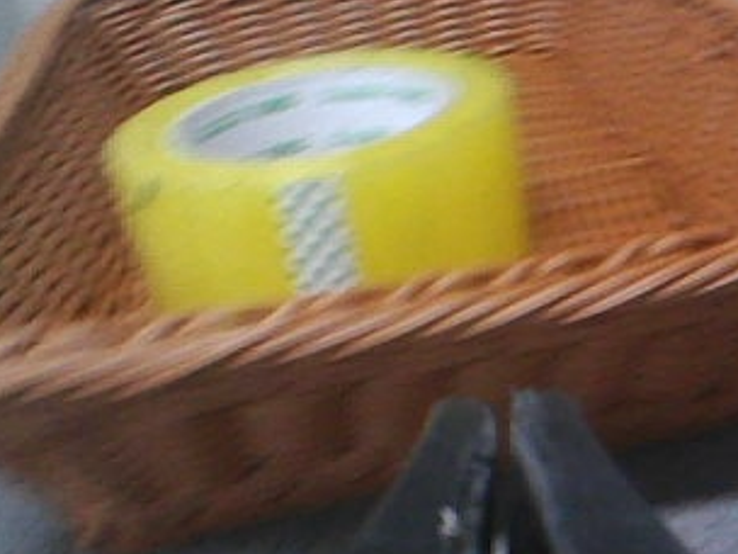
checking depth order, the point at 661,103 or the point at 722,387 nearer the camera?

point at 722,387

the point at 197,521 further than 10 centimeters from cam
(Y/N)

Y

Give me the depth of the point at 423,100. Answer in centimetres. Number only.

35.2

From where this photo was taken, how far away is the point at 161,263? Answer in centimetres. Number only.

31.6

